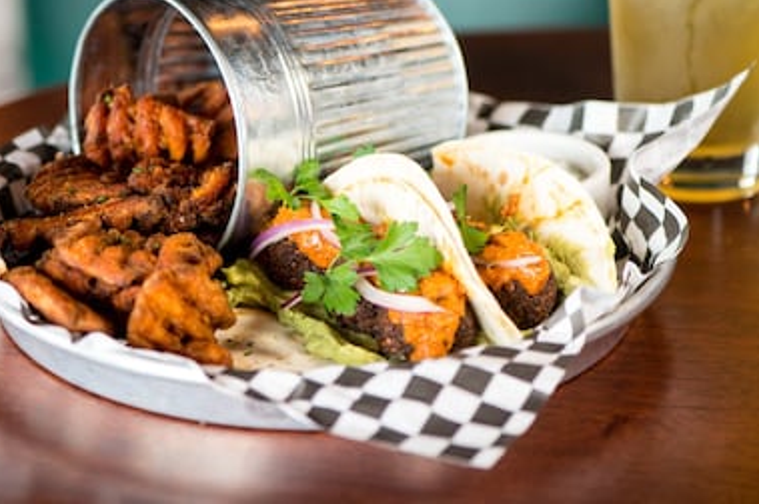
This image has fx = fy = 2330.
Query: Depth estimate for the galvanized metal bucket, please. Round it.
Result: 0.77 m, roughly.
